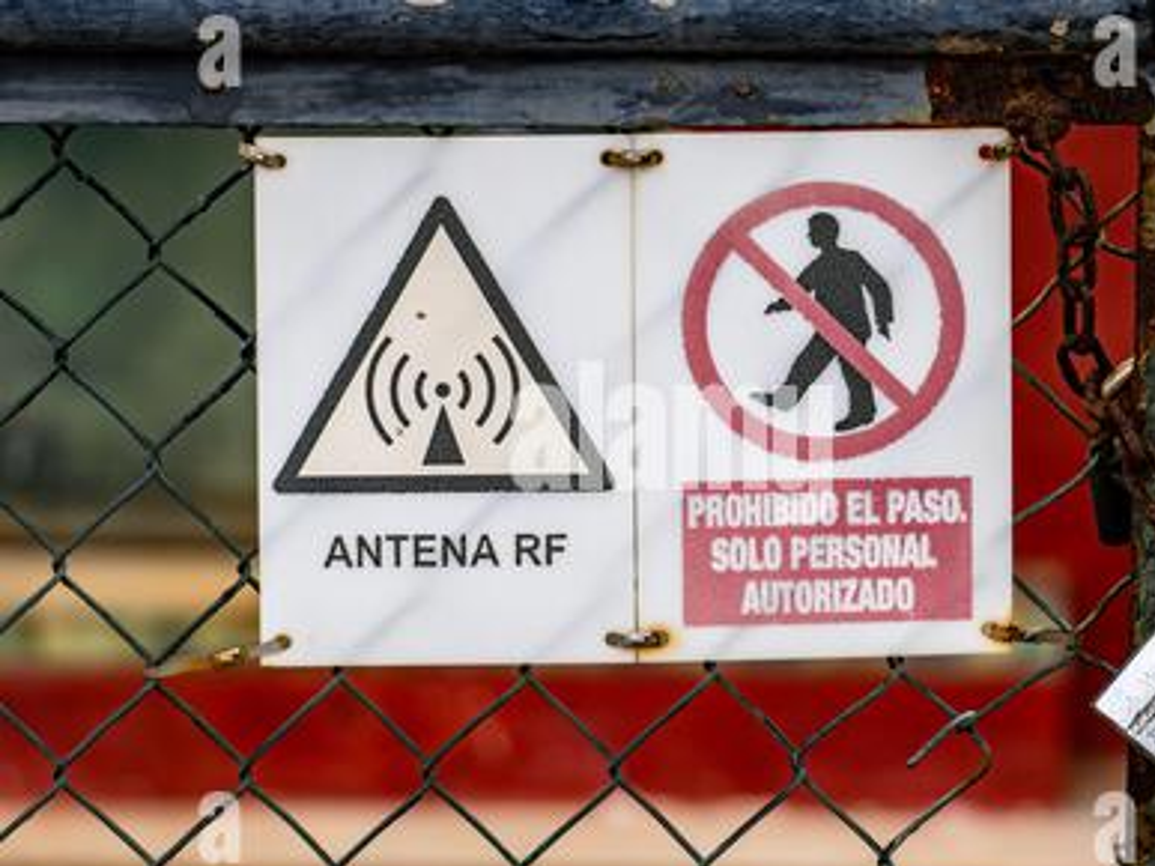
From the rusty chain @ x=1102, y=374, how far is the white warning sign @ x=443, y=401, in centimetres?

The distance is about 26.3 cm.

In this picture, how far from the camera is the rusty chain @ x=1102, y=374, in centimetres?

The depth is 116.5 cm.

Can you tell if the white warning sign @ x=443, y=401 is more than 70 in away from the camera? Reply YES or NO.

NO.

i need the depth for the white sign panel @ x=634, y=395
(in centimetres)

Depth: 116.7 cm.

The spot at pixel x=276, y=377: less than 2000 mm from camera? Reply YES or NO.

YES.

